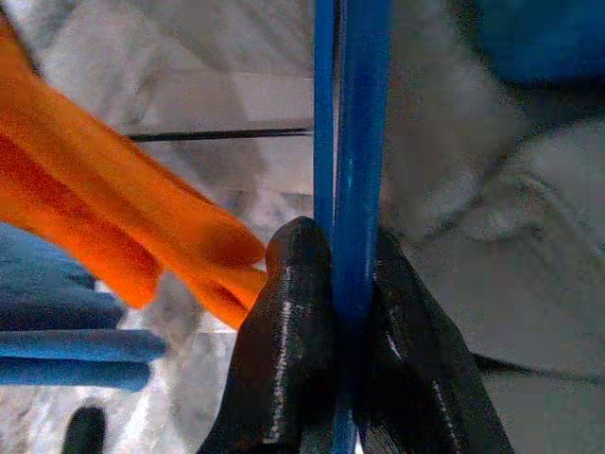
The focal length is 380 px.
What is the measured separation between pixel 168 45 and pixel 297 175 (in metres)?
0.472

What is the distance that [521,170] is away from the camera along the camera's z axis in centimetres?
38.2

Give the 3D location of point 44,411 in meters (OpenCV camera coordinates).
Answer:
(-0.451, 0.330, 0.667)

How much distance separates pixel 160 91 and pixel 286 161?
1.158 feet

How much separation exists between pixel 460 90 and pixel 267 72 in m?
0.592

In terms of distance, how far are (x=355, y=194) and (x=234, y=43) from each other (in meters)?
1.036

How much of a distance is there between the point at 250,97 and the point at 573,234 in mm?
770

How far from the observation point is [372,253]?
63 mm

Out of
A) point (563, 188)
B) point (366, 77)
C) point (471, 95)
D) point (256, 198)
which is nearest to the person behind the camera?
point (366, 77)

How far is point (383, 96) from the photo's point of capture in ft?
0.199

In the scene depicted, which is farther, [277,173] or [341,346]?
[277,173]

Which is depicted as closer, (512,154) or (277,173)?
(512,154)

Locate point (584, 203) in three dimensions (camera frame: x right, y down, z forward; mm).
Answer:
(238, -16, 322)

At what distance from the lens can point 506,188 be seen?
0.404 meters

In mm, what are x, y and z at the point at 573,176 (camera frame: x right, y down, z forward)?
(239, -41, 337)

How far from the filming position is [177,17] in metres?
0.983

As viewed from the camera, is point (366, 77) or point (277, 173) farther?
point (277, 173)

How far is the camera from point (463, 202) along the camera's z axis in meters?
0.499

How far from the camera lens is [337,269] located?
64 mm

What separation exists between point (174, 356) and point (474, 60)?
674mm

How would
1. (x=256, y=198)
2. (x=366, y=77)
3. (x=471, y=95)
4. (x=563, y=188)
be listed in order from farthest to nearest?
(x=256, y=198) > (x=471, y=95) > (x=563, y=188) > (x=366, y=77)

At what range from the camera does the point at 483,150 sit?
45.1cm

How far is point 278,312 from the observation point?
60 millimetres
